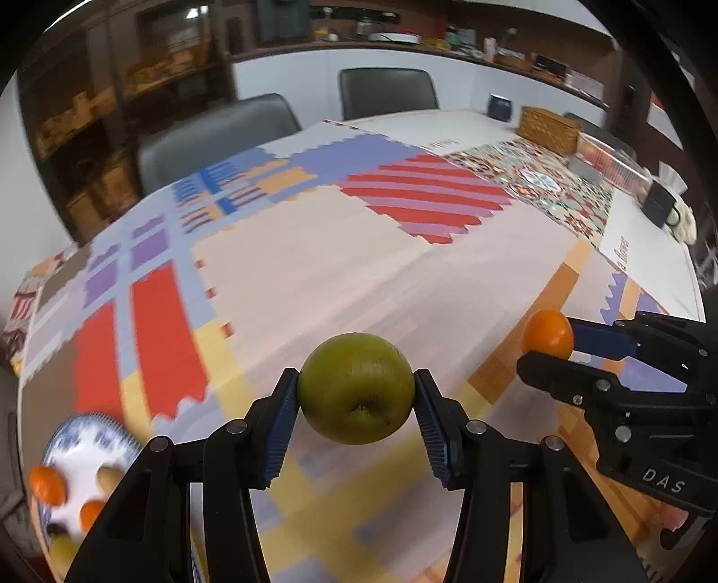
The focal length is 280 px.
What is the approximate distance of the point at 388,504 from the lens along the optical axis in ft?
0.399

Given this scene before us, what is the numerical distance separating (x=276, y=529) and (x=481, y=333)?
188 mm

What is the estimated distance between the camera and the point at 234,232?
27.8 centimetres

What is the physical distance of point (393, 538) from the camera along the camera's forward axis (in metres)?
0.108

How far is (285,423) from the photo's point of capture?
9.1cm

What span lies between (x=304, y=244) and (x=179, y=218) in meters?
0.215

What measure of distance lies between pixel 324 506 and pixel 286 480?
27 mm

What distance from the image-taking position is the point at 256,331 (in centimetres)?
19.6

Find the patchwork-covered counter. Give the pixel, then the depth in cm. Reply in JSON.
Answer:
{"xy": [314, 269], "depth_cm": 23.4}

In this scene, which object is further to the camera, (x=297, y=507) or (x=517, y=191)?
(x=517, y=191)

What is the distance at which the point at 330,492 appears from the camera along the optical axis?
0.416 feet

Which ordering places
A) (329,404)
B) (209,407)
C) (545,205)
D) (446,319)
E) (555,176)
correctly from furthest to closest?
(555,176)
(545,205)
(446,319)
(209,407)
(329,404)

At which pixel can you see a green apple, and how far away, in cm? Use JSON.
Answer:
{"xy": [357, 388], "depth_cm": 10.3}

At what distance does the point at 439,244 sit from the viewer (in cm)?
25.1

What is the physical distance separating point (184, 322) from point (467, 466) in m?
0.228

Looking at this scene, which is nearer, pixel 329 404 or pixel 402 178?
pixel 329 404

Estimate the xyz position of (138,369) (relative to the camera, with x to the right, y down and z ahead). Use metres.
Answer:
(-0.181, 0.054, 0.173)

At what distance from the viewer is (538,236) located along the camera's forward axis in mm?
262

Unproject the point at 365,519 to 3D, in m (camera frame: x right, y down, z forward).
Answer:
(0.005, 0.116, 0.116)

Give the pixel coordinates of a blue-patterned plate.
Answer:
(85, 444)
